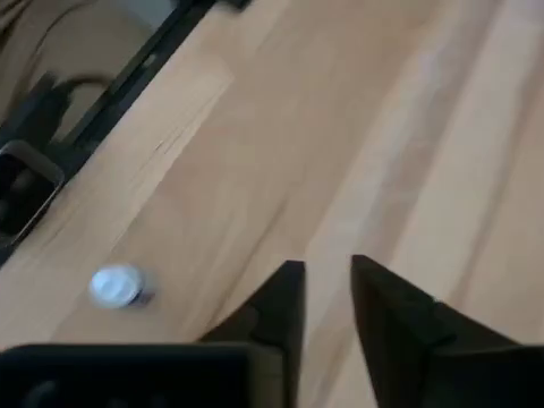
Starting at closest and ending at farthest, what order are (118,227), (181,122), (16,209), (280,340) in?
(280,340) → (16,209) → (118,227) → (181,122)

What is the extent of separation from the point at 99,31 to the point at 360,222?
0.212 m

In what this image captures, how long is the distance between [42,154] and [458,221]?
9.25 inches

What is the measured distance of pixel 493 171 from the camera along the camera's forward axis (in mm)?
230

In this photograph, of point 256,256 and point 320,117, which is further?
point 320,117

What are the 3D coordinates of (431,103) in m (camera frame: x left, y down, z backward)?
(-0.108, -0.068, -0.243)

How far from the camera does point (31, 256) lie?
0.202 m

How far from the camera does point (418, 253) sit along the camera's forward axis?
211 mm

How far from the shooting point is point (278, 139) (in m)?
0.230

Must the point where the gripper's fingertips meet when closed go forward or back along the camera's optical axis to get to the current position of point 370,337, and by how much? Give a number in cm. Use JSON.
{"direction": "back", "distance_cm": 2.5}

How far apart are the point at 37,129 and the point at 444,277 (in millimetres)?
233

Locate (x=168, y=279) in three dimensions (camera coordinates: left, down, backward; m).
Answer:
(0.056, 0.041, -0.201)

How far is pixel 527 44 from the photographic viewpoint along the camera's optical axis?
0.863 feet

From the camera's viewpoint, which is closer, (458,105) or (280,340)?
(280,340)

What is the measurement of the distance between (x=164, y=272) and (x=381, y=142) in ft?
0.500

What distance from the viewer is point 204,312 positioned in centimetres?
19.7

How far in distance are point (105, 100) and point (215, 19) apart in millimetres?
92

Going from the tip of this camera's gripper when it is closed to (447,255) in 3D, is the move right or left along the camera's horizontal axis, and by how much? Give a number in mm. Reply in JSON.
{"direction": "right", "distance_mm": 87}

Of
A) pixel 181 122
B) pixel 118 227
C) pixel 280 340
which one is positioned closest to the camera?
pixel 280 340

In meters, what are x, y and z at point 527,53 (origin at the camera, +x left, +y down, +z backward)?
(-0.189, -0.111, -0.260)

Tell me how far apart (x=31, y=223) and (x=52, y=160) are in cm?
3.9

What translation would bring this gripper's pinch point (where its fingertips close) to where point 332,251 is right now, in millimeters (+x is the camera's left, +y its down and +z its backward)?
(-18, 8, -102)

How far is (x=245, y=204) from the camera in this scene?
0.710 ft

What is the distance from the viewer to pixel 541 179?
23.0 centimetres

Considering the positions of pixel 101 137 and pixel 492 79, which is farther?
pixel 492 79

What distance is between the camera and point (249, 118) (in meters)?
0.234

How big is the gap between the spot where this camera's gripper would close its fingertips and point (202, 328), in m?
0.111
